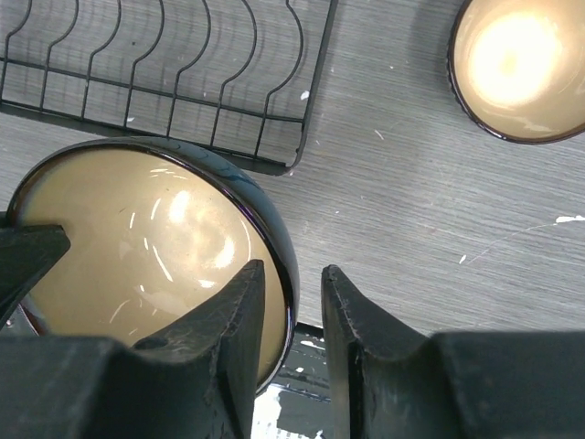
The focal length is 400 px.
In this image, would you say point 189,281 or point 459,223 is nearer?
point 189,281

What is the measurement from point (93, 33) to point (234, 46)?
0.385 feet

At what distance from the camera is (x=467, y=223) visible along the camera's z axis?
317 millimetres

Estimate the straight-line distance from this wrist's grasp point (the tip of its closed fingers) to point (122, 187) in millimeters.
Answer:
79

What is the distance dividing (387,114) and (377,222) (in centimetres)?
8.6

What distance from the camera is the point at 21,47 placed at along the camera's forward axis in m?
0.331

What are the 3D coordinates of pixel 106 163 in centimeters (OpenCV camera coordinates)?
(-7.2, -2.2, 15.4)

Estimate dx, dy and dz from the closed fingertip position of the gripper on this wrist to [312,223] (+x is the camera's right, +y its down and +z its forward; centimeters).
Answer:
(1.7, -1.6, 18.5)

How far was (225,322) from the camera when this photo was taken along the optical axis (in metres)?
0.088

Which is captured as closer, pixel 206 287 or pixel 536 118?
pixel 206 287

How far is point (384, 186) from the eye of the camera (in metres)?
0.319

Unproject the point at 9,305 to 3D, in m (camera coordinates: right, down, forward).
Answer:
(-0.114, 0.035, 0.159)

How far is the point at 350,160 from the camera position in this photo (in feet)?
1.044

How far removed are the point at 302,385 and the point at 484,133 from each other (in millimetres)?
270

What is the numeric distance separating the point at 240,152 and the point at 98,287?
0.577 feet

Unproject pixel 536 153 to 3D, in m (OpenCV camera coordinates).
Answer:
(0.187, -0.051, 0.298)

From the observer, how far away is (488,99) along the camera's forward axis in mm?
279

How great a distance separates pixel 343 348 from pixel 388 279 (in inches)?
10.89

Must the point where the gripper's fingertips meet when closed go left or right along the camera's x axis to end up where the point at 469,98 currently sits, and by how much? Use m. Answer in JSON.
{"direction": "right", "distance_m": 0.114}

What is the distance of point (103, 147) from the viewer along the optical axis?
0.478 feet

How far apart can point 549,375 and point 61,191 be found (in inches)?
6.75

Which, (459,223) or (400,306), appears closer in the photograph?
(459,223)

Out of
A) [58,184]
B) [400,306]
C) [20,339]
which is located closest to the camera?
[20,339]

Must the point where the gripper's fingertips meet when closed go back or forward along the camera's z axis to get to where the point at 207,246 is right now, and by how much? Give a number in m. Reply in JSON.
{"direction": "forward", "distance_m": 0.026}

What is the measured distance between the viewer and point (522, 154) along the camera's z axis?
11.80 inches

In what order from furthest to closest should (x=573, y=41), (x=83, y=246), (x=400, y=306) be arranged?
(x=400, y=306), (x=573, y=41), (x=83, y=246)

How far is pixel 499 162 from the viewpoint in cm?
30.3
